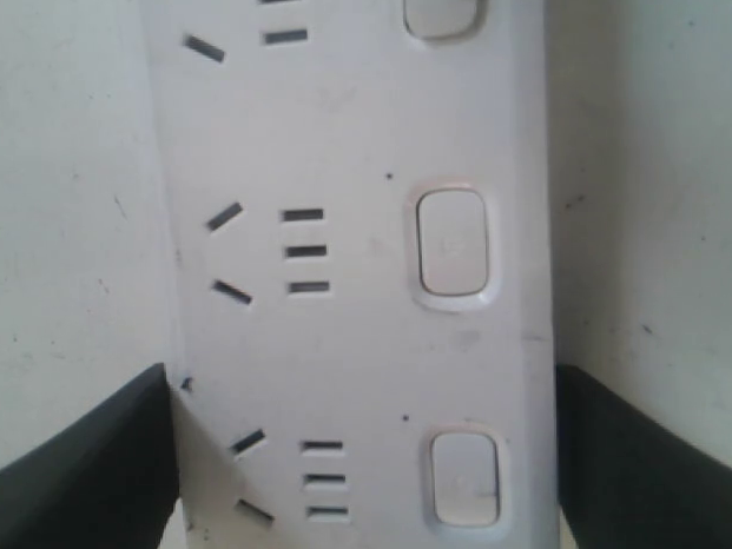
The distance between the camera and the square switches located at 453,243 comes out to 8.6 centimetres.
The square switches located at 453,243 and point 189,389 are 5.0 centimetres apart.
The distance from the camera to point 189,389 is 9.8 centimetres.
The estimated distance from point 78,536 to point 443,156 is 7.2 centimetres.
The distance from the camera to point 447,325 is 8.9 centimetres.
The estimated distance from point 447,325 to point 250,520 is 4.8 centimetres.
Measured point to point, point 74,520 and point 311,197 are 5.4 centimetres apart.
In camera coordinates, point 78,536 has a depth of 7.8 centimetres.
